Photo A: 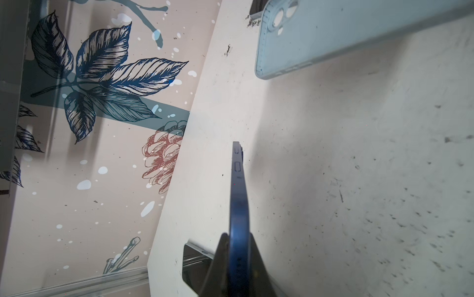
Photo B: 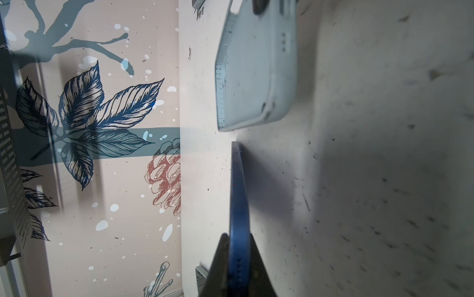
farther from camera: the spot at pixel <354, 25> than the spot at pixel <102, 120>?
no
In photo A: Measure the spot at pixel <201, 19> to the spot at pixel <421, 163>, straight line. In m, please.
0.593
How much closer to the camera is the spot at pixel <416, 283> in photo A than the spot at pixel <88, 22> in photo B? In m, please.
0.295
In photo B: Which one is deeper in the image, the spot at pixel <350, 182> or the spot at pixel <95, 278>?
spot at pixel <95, 278>
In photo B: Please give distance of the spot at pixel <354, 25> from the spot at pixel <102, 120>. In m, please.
0.586
